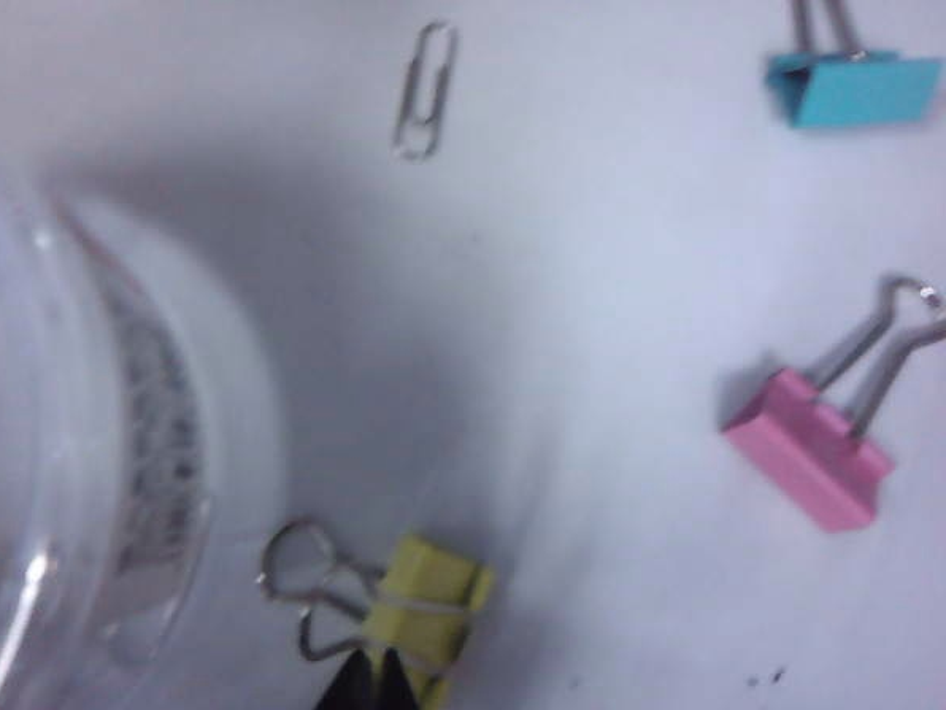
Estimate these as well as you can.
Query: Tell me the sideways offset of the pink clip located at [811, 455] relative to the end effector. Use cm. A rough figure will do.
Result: right by 7
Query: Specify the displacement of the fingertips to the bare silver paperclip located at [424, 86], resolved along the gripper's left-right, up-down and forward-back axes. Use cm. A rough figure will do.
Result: right by 0 / up by 6 / forward by 9
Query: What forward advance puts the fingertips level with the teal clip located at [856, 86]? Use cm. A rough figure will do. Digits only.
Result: 8
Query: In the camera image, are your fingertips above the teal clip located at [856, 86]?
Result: no
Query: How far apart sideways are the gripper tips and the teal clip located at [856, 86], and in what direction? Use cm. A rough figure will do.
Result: right by 8
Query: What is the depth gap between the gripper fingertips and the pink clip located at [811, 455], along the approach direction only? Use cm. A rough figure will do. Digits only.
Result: 4
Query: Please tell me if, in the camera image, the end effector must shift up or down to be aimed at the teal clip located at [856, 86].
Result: up
